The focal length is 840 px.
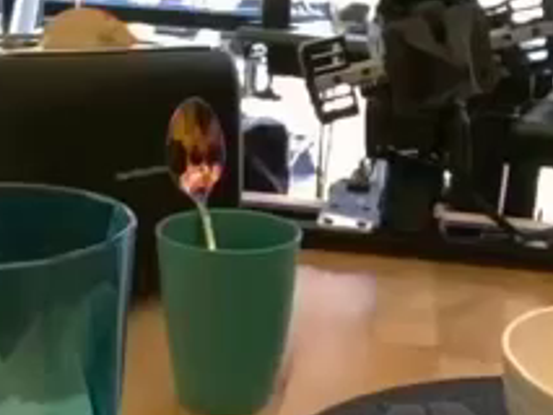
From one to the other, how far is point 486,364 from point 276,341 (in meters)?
0.167

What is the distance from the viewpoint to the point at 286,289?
456 mm

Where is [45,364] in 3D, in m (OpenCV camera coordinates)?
(-0.067, 0.046, 0.247)

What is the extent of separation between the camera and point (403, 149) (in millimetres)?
738

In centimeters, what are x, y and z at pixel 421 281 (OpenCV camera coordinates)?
(12.3, 6.3, 70.2)

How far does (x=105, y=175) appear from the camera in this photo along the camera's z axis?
1.866ft

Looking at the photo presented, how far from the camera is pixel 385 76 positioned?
0.588 meters

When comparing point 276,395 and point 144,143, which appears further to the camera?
point 144,143

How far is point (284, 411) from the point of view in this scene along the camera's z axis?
479 millimetres

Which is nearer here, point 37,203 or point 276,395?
point 37,203

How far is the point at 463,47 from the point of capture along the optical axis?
0.541 m

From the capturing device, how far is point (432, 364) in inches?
21.46

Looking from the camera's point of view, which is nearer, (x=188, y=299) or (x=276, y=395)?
(x=188, y=299)

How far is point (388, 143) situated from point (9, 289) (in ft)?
1.770

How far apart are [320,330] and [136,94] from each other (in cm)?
20.4

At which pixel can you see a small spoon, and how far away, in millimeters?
[196, 151], 488 millimeters

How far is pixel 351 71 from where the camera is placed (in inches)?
23.28

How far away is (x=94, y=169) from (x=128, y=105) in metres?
0.049
